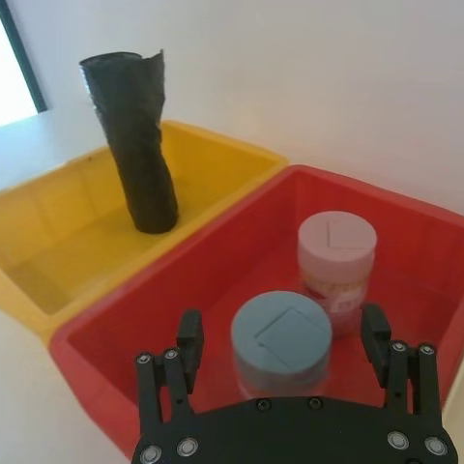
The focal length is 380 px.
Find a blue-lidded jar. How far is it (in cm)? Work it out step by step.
Location: (280, 340)
Edges: (231, 343), (331, 343)
Apparent size = 331 - 231 = 100 px
Physical size ≈ 4.4 cm
Distance from the camera = focal length · physical size / apparent size = 380 · 4.4 / 100 = 16.7 cm
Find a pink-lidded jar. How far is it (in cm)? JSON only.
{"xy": [337, 255], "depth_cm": 21.3}
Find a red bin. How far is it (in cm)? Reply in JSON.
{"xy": [419, 232], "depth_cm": 27.0}
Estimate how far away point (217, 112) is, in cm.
45.0
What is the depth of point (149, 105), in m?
0.278
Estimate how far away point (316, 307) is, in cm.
18.0
